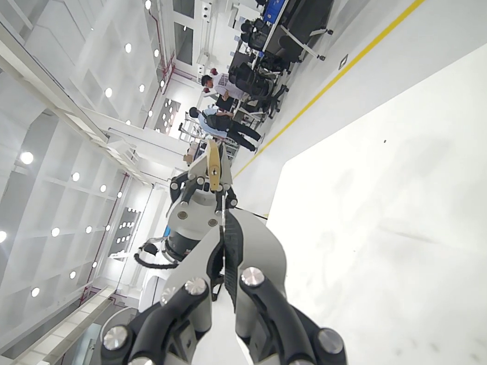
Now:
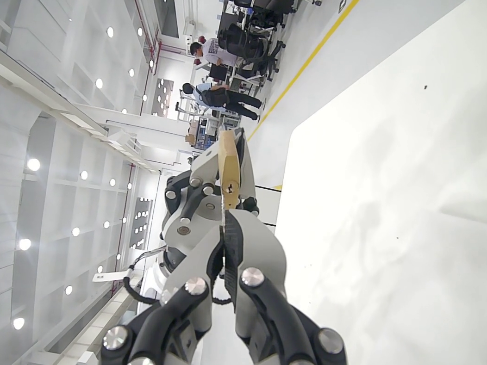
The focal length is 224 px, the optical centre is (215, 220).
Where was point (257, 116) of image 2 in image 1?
[254, 148]
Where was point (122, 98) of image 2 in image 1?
[128, 110]
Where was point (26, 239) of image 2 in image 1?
[2, 231]
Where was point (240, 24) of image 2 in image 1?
[250, 64]
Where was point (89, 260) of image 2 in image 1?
[62, 263]
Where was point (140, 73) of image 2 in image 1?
[149, 90]
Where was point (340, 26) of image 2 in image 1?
[337, 82]
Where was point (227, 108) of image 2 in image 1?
[228, 135]
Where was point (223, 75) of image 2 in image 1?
[228, 106]
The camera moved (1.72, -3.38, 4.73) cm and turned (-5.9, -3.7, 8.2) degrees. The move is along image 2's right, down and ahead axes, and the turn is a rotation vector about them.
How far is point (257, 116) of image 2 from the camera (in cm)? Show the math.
Match in image 1: (254, 148)
Lens distortion: small
With the camera's turn undone = (254, 148) rotated by (5.9, 3.7, -8.2) degrees = (258, 114)
Shift in y = 114 - 116 = -2 px, too small to triangulate
Depth ~ 479.8 cm
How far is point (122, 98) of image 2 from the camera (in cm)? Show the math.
Match in image 1: (128, 110)
Lens distortion: small
With the camera's turn undone = (128, 110) rotated by (5.9, 3.7, -8.2) degrees = (123, 96)
Shift in y = 96 - 98 = -2 px, too small to triangulate
Depth ~ 657.6 cm
